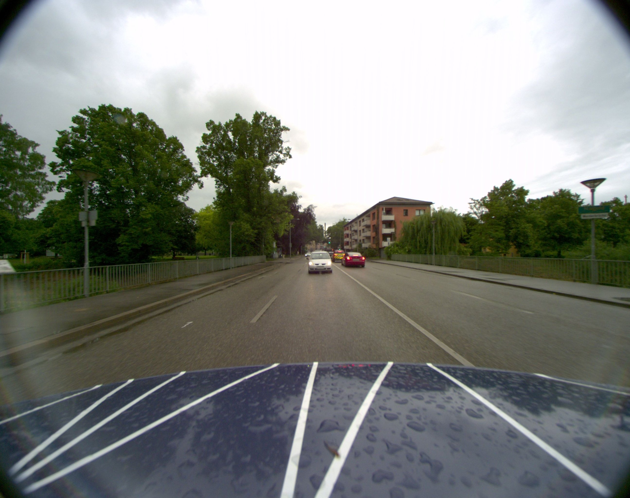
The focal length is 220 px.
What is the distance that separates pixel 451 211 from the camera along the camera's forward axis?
109ft

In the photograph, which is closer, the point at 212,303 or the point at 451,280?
the point at 212,303

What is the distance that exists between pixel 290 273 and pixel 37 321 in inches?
482

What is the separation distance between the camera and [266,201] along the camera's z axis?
29307mm

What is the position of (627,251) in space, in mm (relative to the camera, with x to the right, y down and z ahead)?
(34914, 46, 24798)

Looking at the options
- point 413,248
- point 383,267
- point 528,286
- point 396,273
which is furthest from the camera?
point 413,248

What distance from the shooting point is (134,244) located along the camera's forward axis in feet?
85.2

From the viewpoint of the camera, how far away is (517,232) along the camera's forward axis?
34.8 metres

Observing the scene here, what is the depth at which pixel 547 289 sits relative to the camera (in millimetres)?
8618

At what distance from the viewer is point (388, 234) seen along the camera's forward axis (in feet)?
157

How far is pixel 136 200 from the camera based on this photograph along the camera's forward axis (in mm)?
25103

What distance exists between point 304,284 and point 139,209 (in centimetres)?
2533

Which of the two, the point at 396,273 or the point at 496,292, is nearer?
the point at 496,292

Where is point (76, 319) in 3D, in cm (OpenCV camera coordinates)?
(-596, 169, 550)

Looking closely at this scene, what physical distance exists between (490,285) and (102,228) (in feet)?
119

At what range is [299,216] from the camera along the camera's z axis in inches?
2225

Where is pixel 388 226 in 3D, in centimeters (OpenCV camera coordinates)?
(1572, -550, 4829)

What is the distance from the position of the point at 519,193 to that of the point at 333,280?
1670 inches

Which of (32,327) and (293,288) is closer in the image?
(32,327)

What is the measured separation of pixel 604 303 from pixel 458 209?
89.8ft

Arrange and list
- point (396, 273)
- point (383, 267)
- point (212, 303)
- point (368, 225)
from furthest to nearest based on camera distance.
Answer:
point (368, 225) > point (383, 267) > point (396, 273) > point (212, 303)

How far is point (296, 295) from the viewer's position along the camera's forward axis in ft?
27.0

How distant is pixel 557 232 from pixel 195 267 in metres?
53.7
